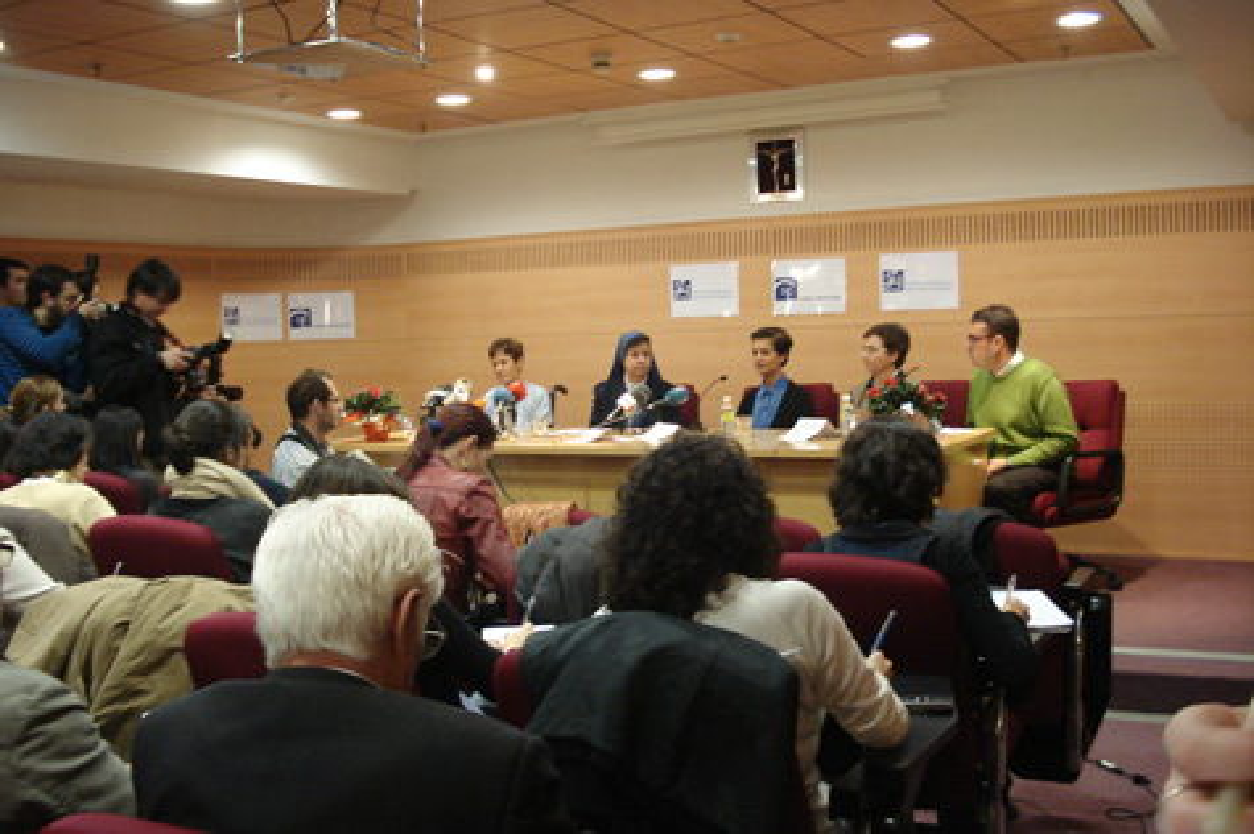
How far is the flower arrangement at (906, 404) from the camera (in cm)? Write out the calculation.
Edges: (866, 390), (947, 405)
Physical span ≈ 39.8 cm
Span in pixels = √((947 - 866)² + (405 - 390)²) = 82 px
Focal length ≈ 1240 px
Depth = focal length · physical span / span in pixels = 1240 · 39.8 / 82 = 601.9 cm
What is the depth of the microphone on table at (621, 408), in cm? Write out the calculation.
Edges: (644, 384), (607, 427)
Physical span ≈ 33.3 cm
Span in pixels = √((644 - 607)² + (427 - 384)²) = 57 px
Depth = focal length · physical span / span in pixels = 1240 · 33.3 / 57 = 724.4 cm
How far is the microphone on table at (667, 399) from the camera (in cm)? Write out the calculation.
Edges: (646, 405), (688, 401)
Physical span ≈ 23.6 cm
Span in pixels = √((688 - 646)² + (405 - 401)²) = 42 px
Depth = focal length · physical span / span in pixels = 1240 · 23.6 / 42 = 696.8 cm
